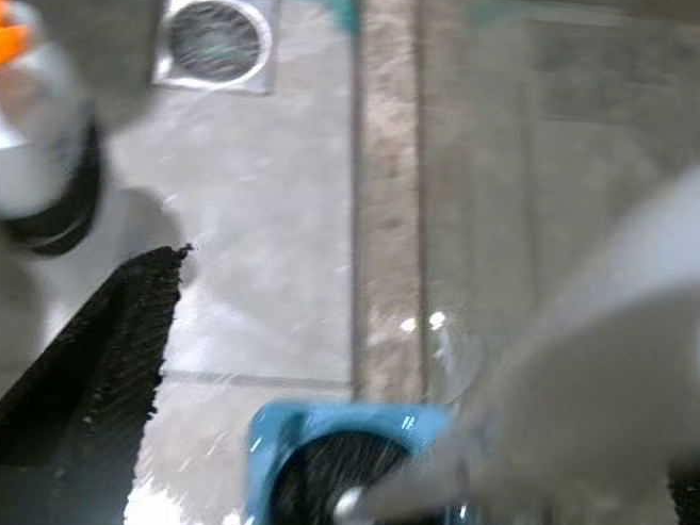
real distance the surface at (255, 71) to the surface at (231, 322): 216 mm
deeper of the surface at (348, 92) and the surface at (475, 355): the surface at (348, 92)
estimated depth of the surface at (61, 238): 350 mm
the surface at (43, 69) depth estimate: 289 mm
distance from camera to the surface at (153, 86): 562 mm
